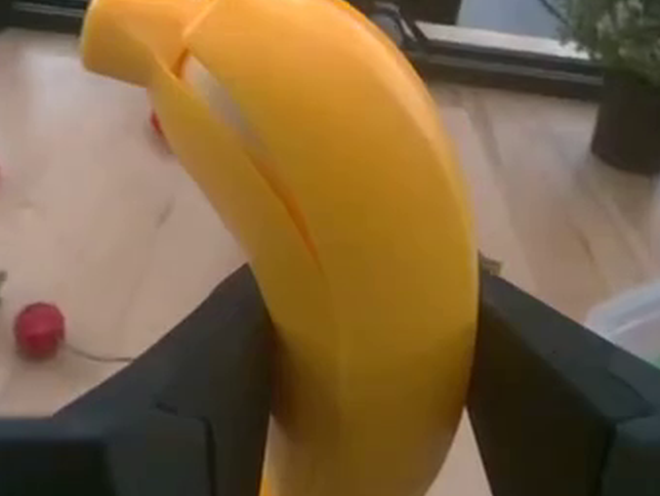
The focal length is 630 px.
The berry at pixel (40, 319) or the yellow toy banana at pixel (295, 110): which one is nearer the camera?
The yellow toy banana.
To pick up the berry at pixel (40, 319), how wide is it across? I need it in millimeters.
Close to 22 mm.
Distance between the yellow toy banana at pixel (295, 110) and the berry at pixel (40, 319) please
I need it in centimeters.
About 27.1 cm, straight-line.
